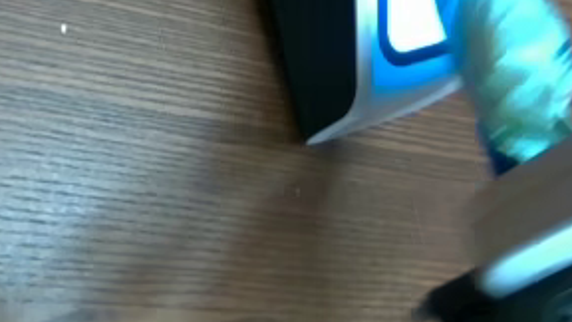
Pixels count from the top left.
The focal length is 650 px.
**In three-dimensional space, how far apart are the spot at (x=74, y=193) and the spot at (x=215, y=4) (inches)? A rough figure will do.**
5 in.

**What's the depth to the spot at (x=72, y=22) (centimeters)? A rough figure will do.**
28 cm.

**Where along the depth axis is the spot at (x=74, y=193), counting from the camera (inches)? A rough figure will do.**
11 in.

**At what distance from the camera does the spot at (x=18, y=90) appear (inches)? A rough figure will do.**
10 in.

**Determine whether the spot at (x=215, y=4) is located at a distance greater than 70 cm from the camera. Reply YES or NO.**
NO.

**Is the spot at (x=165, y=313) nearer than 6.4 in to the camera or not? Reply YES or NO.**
NO.

